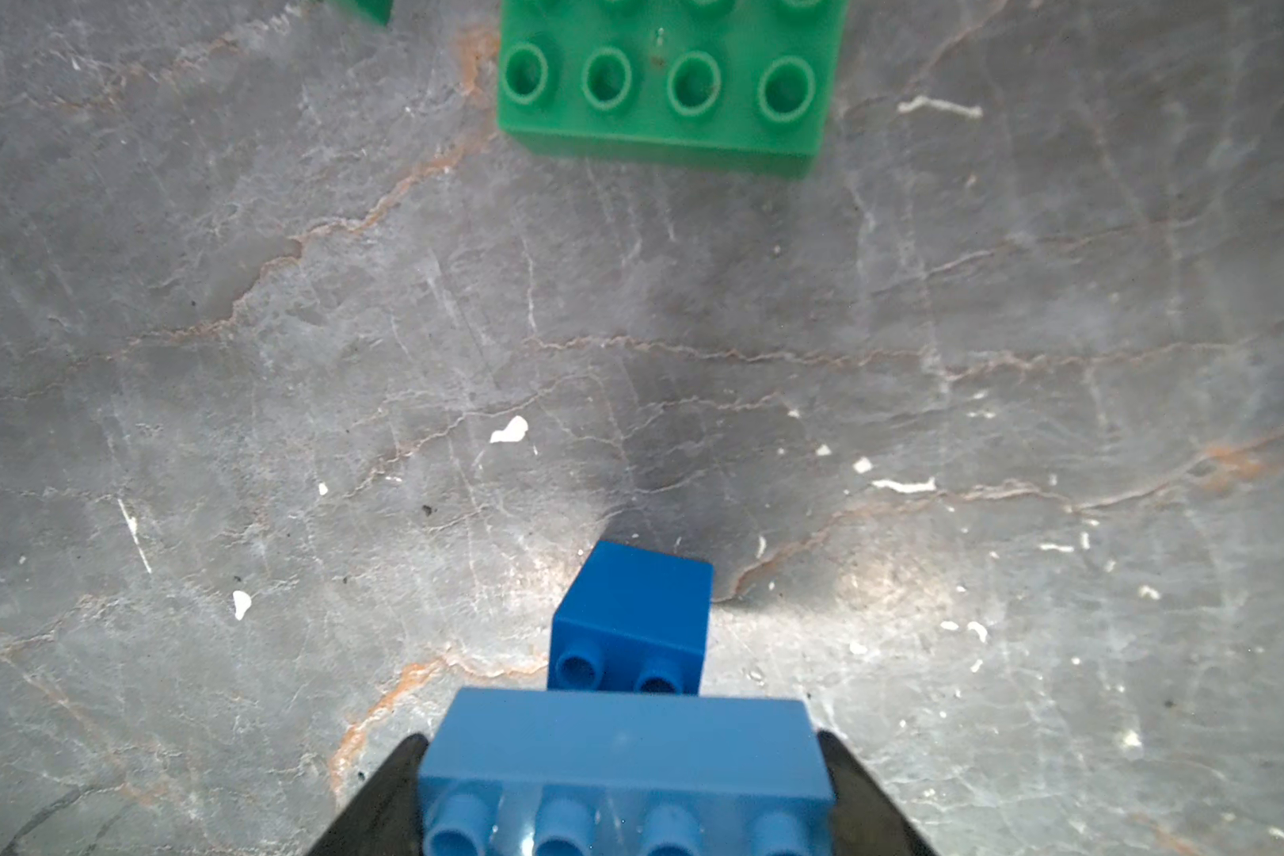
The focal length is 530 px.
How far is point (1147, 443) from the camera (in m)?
0.112
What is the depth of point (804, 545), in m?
0.133
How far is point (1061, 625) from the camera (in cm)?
12.4
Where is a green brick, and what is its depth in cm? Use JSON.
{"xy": [655, 70], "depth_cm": 9.9}
